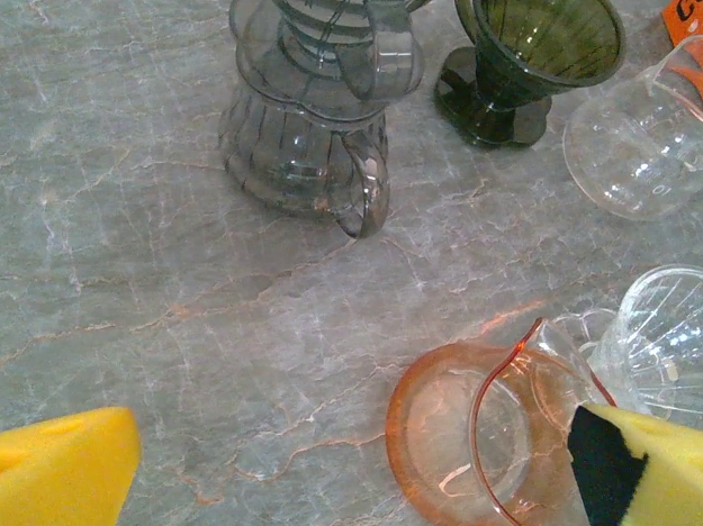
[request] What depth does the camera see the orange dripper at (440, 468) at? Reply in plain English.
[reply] By my estimate, the orange dripper at (440, 468) is 25.4cm from the camera.
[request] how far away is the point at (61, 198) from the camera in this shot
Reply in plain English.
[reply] Looking through the camera, the point at (61, 198) is about 26.3cm away.
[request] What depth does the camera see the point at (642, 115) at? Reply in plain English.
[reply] Seen from the camera, the point at (642, 115) lies at a depth of 34.3cm.
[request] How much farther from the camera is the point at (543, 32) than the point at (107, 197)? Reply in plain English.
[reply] The distance from the camera to the point at (543, 32) exceeds that to the point at (107, 197) by 5.2cm.
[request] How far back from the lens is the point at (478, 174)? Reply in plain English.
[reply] Relative to the camera, the point at (478, 174) sits at a depth of 33.2cm.
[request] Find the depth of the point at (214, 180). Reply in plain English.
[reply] From where the picture was taken, the point at (214, 180) is about 28.7cm away.
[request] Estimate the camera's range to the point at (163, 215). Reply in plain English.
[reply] The depth of the point at (163, 215) is 27.2cm.
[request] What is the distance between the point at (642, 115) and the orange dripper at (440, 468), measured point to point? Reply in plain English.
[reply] The 3D distance between the point at (642, 115) and the orange dripper at (440, 468) comes to 30.4cm.
